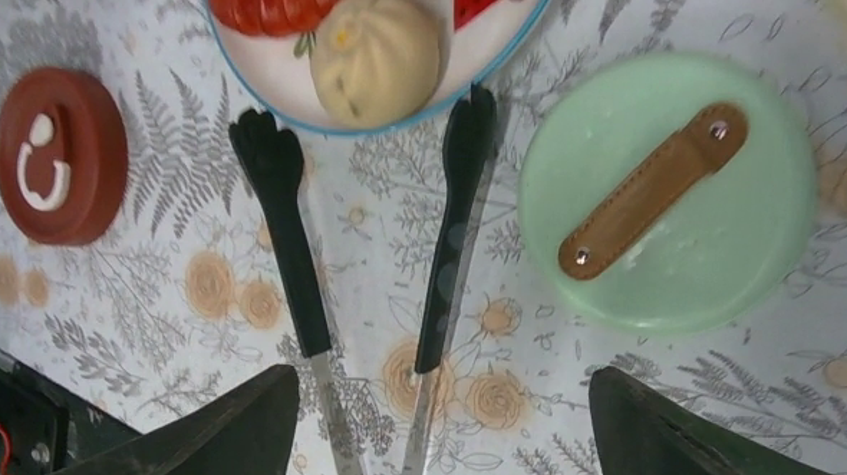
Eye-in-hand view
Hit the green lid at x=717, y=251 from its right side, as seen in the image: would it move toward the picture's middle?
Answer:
yes
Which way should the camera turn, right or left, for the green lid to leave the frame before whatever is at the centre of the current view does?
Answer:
left
